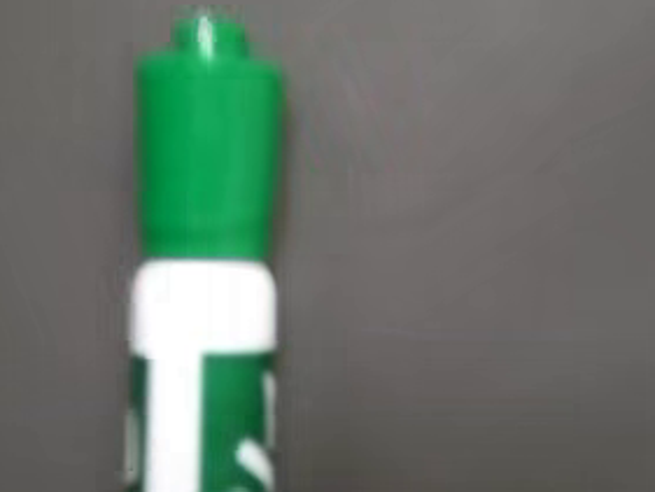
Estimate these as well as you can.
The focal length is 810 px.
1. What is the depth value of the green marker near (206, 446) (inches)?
3.9 inches from the camera.
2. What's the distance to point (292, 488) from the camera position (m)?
Depth: 0.119 metres.
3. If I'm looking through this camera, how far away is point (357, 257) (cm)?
Roughly 11.9 centimetres.
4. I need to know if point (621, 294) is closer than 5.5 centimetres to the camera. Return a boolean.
false
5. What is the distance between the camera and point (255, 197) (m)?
0.107 metres from the camera.
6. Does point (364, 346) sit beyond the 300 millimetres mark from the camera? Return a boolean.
false
